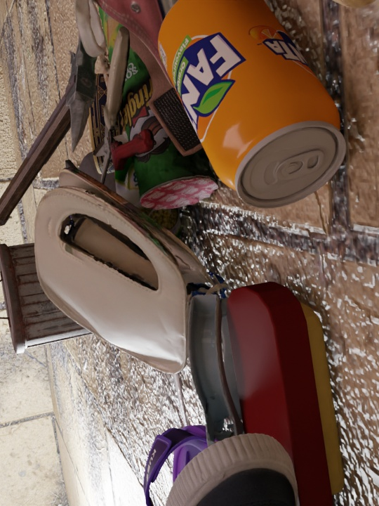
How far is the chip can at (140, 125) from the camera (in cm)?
60.0
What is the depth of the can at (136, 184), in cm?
68.5
